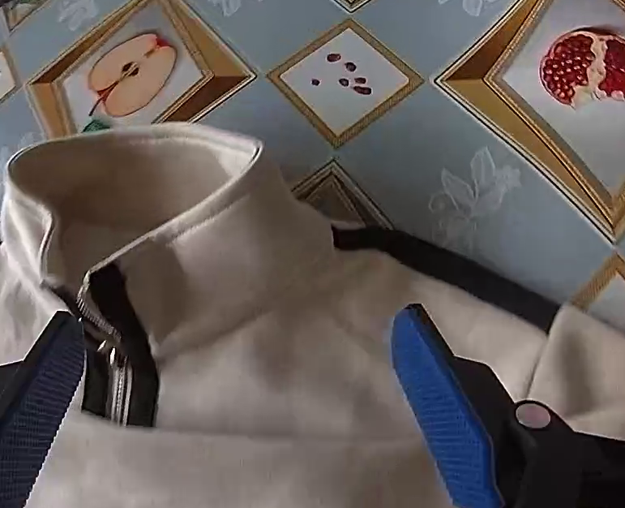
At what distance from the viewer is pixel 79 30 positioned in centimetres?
32.4

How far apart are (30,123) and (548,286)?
13.34 inches

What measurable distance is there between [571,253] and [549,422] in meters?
0.157

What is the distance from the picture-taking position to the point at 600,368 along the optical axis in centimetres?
17.5

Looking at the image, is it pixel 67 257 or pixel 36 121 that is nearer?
pixel 67 257

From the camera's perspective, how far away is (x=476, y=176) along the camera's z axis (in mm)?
242

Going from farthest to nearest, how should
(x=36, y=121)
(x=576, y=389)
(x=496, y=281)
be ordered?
(x=36, y=121) > (x=496, y=281) > (x=576, y=389)

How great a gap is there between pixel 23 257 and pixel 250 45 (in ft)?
0.618

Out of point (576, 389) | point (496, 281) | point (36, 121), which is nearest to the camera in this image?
point (576, 389)

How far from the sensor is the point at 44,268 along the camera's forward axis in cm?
22.2

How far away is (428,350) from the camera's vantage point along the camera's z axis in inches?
3.92

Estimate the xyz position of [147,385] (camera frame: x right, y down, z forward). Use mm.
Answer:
(-76, 63, 221)

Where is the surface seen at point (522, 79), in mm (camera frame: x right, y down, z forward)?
(119, -91, 247)

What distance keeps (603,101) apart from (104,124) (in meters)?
0.298

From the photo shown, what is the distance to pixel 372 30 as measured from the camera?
283 mm

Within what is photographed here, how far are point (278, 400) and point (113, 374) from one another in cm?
8.3

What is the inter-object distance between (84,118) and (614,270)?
0.322 meters

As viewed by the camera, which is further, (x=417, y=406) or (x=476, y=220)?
(x=476, y=220)

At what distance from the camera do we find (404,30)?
0.280 meters

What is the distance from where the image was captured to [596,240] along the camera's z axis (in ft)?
0.681

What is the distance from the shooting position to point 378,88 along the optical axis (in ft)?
0.886

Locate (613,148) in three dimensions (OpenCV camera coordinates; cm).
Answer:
(15.4, -4.7, 21.4)

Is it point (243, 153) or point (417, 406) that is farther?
point (243, 153)
